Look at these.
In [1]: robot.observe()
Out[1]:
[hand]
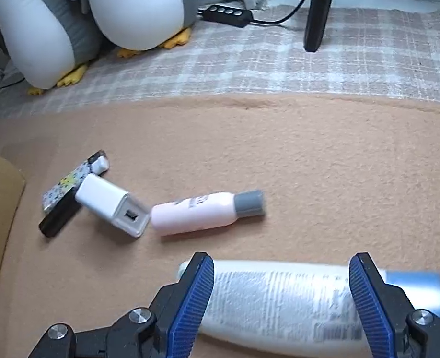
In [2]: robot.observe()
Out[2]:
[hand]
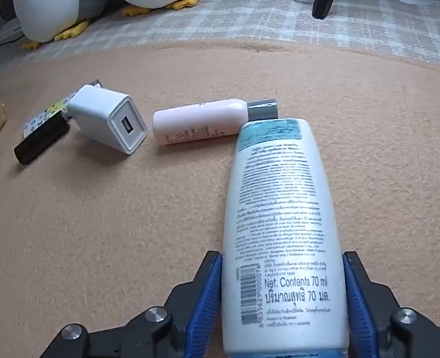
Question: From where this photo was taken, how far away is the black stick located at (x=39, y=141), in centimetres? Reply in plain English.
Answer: The black stick located at (x=39, y=141) is at a depth of 20.2 cm.

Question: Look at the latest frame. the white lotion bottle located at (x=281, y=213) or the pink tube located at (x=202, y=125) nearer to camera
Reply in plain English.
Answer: Weighing the white lotion bottle located at (x=281, y=213) against the pink tube located at (x=202, y=125) for camera distance, the nearer is the white lotion bottle.

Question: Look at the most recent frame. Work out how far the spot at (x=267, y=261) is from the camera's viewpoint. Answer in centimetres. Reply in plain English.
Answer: Relative to the camera, the spot at (x=267, y=261) sits at a depth of 9.7 cm.

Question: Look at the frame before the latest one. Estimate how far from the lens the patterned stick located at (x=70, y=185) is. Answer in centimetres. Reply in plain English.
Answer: The patterned stick located at (x=70, y=185) is at a depth of 24.7 cm.

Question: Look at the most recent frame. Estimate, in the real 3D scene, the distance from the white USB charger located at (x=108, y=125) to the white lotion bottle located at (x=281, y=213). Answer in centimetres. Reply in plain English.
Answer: Straight-line distance, the white USB charger located at (x=108, y=125) to the white lotion bottle located at (x=281, y=213): 11.1 cm.

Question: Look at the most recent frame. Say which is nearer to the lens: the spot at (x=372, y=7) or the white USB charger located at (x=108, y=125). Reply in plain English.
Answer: Looking at the spot at (x=372, y=7) and the white USB charger located at (x=108, y=125), the camera sits closer to the white USB charger located at (x=108, y=125).

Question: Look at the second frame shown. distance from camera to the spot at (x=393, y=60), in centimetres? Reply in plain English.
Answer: Seen from the camera, the spot at (x=393, y=60) lies at a depth of 18.9 cm.

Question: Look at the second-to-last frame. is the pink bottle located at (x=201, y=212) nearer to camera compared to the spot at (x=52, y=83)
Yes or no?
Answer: Yes

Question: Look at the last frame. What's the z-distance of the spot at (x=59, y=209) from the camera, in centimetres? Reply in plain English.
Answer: The estimated depth of the spot at (x=59, y=209) from the camera is 17.2 cm.

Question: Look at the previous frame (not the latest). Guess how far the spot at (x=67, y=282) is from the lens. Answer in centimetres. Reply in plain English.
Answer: Along the camera's viewing axis, the spot at (x=67, y=282) is 21.2 cm out.

